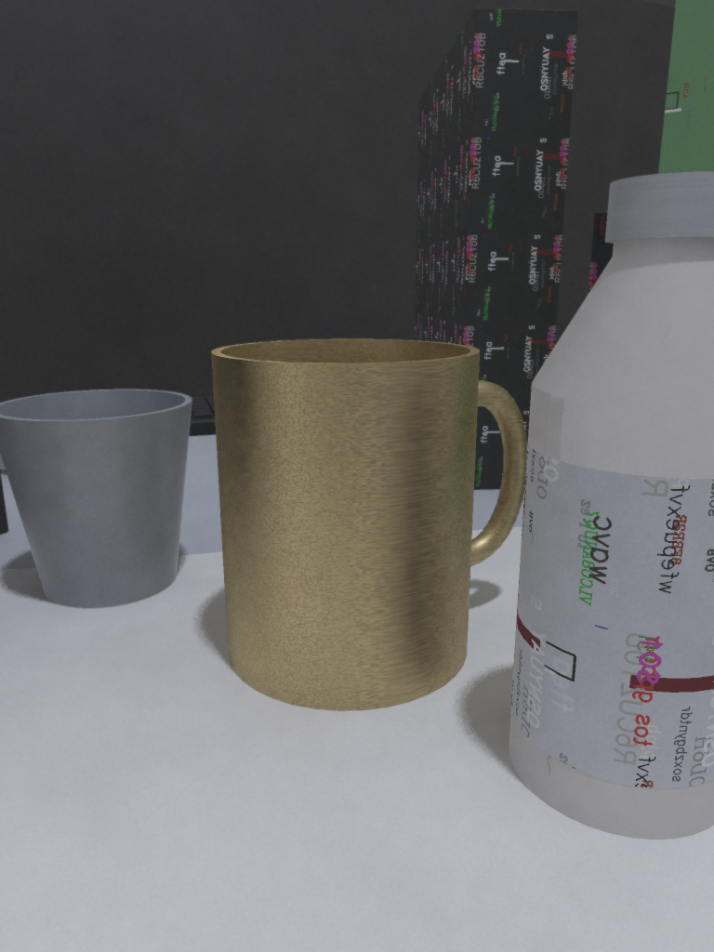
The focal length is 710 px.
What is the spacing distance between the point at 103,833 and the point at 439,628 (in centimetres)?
11.4

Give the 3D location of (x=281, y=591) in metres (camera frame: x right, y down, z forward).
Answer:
(-0.024, 0.036, 0.223)

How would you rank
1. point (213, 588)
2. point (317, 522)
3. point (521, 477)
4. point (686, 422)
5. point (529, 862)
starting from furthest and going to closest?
point (213, 588) → point (521, 477) → point (317, 522) → point (529, 862) → point (686, 422)

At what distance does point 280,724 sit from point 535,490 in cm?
11.0

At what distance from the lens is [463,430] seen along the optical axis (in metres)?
0.225

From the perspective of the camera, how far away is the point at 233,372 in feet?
0.706

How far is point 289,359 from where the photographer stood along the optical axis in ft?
0.917

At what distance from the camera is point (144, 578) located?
30.6cm

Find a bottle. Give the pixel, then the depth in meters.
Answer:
(625,532), 0.158 meters

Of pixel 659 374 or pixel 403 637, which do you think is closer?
pixel 659 374

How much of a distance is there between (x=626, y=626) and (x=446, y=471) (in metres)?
0.076

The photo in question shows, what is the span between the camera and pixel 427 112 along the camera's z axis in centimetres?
55.6

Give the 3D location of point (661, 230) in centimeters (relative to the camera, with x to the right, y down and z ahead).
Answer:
(6.6, -5.4, 15.5)

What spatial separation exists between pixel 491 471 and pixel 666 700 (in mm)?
307

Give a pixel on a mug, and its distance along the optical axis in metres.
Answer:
[354,513], 0.211 metres

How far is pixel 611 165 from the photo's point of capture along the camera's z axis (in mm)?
1222

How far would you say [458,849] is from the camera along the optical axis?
17.3 cm

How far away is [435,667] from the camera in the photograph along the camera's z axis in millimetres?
238

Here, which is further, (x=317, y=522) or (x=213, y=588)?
(x=213, y=588)
